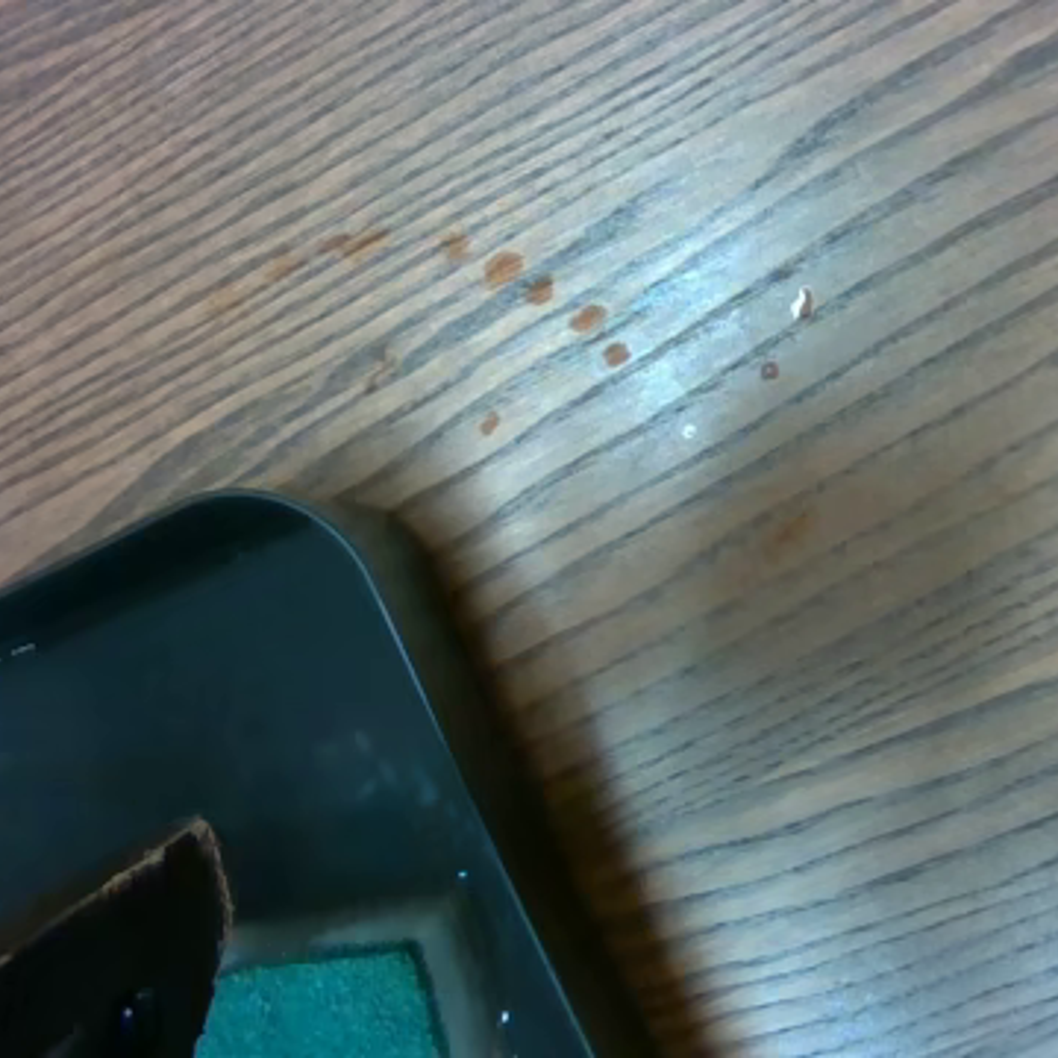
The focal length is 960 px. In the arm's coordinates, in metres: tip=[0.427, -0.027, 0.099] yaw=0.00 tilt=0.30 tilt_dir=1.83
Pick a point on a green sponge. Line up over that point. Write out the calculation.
Green sponge: at (342, 1003)
Where the gripper would land: (717, 625)
Offset right in the picture ≈ -0.071 m
Offset up in the picture ≈ -0.070 m
Picture right, in the arm's axes = (cos(yaw), sin(yaw)) = (cos(0.00), sin(0.00)) = (1.000, 0.000)
Picture up, in the arm's axes = (-sin(yaw), cos(yaw)) = (0.000, 1.000)
Move = offset right * picture right + offset up * picture up = -0.071 * (1.000, 0.000) + (-0.070) * (0.000, 1.000) = (-0.071, -0.070) m
New position = tip + move = (0.427, -0.027) + (-0.071, -0.070) = (0.356, -0.097) m
Distance to move = sqrt((-0.071)^2 + (-0.070)^2) = 0.100 m
Already lined up (within 0.02 m)? 0.100 >= 0.02, so no
